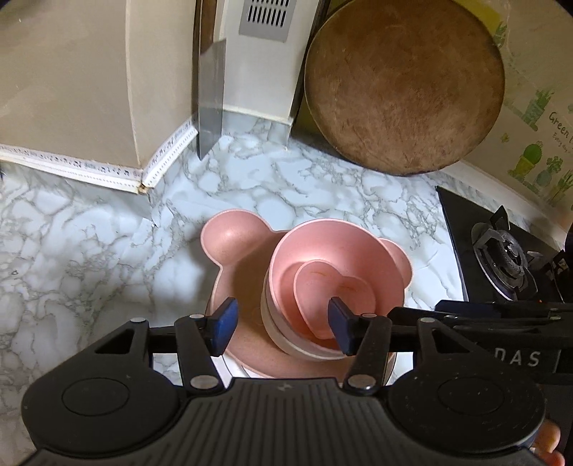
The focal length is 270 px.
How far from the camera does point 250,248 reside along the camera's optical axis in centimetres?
28.9

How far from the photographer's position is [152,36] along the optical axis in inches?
7.62

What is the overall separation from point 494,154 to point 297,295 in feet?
2.283

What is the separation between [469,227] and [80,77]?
2.332 ft

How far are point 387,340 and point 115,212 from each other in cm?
37.6

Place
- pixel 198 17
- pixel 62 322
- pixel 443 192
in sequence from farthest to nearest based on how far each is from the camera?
pixel 443 192, pixel 198 17, pixel 62 322

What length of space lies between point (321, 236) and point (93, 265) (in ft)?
0.922

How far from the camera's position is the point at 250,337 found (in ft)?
0.804

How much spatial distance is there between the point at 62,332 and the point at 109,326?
0.222 ft

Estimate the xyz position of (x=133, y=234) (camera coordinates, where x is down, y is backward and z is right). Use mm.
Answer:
(-5, -318, -200)

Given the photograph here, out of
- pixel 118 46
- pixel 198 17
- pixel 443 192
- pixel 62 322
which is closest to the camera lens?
pixel 118 46

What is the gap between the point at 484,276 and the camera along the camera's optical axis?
0.402 m

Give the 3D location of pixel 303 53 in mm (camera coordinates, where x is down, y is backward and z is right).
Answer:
(-301, -362, 33)

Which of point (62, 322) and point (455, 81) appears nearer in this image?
point (62, 322)

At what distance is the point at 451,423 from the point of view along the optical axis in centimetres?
3.9

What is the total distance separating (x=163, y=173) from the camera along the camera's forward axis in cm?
32.0

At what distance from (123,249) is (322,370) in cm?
27.7

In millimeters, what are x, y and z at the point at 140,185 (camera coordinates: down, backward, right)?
(-66, -298, -178)

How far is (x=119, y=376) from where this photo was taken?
54 millimetres

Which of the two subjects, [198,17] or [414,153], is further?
[414,153]

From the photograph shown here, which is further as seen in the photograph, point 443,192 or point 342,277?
point 443,192

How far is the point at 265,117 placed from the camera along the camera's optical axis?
45.9 centimetres

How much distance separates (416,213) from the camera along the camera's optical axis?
47.3 centimetres
